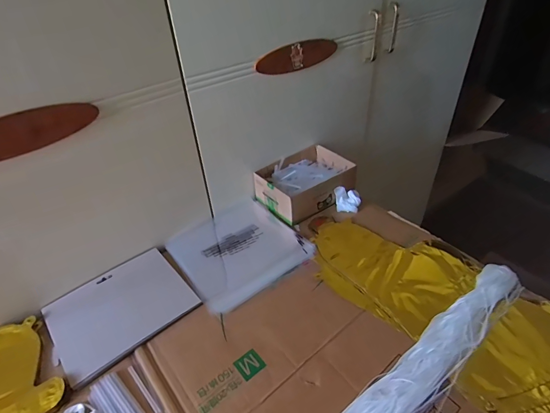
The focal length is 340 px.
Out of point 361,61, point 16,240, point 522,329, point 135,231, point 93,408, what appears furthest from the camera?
point 361,61

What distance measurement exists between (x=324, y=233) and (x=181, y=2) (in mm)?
673

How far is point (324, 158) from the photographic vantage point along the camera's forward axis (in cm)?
80.1

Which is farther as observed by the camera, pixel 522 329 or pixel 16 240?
pixel 16 240

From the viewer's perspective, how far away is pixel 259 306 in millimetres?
544

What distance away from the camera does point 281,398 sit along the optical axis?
43.6cm

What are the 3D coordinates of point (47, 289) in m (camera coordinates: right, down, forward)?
(-0.391, 0.142, 0.609)

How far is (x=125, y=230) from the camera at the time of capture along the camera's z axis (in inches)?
26.74

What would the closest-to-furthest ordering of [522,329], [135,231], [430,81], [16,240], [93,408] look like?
[93,408], [522,329], [16,240], [135,231], [430,81]

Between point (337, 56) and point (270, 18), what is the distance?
211mm

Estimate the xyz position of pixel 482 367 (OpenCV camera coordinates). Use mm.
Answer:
(283, 219, 458)

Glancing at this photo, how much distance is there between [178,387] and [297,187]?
1.307 feet

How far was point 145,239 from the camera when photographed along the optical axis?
0.69 m

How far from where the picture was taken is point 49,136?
1.507ft

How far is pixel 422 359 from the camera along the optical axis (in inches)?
17.55

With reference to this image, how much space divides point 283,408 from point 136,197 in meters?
0.47

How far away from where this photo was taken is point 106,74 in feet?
2.25

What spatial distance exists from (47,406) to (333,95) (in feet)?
2.59

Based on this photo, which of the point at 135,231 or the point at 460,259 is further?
the point at 135,231

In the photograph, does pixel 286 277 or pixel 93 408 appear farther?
pixel 286 277

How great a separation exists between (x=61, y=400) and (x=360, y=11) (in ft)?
2.83

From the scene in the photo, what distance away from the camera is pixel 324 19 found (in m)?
0.80

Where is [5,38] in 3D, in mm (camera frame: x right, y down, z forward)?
(-739, -462, 977)
